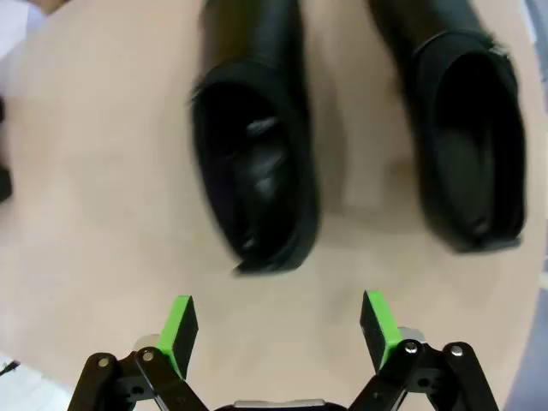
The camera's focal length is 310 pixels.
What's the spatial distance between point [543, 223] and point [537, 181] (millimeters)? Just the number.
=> 40
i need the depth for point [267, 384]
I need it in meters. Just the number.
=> 0.308
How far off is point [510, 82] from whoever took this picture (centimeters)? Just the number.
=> 12.7
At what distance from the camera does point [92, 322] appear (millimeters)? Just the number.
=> 363
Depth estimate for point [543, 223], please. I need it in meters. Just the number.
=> 0.207
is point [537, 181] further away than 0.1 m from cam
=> yep
